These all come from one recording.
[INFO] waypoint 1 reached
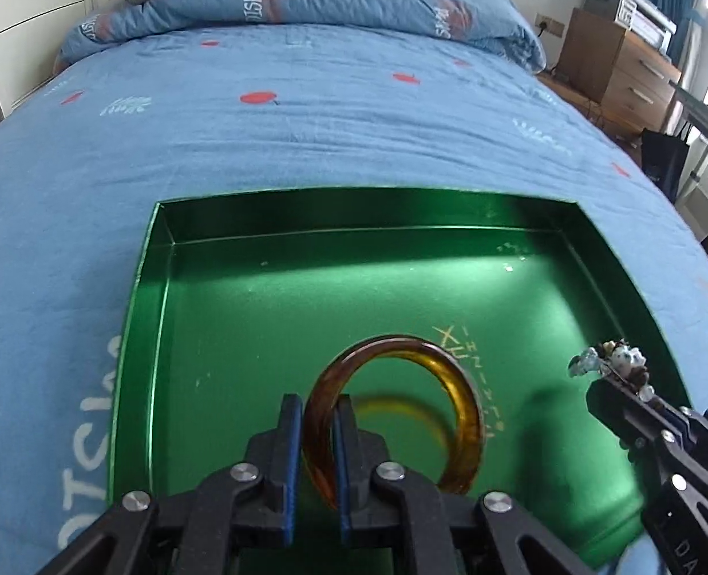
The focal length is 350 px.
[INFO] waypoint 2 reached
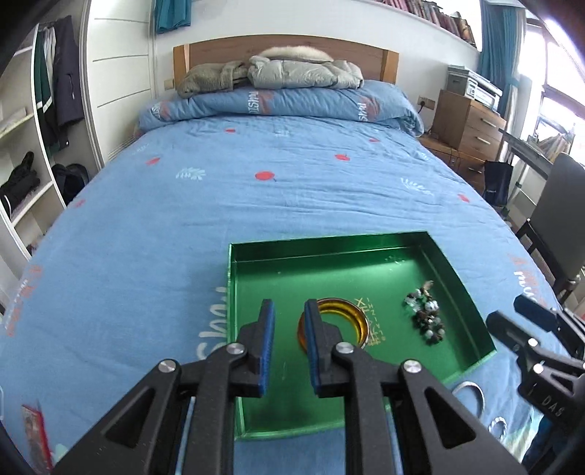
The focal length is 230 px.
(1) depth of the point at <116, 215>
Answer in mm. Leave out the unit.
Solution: 367
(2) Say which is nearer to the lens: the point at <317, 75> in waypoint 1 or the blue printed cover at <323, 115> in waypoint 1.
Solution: blue printed cover at <323, 115> in waypoint 1
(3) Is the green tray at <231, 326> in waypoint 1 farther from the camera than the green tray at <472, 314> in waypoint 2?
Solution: no
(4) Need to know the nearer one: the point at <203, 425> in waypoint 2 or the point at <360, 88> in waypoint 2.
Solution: point at <203, 425> in waypoint 2
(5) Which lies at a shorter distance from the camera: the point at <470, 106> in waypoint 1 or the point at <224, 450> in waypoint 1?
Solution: point at <224, 450> in waypoint 1
